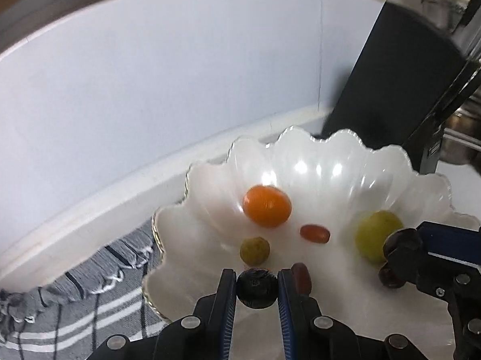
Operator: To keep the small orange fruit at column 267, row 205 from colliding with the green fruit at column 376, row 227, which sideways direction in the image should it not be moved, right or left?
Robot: Right
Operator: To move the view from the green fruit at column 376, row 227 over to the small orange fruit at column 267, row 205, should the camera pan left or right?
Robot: Left
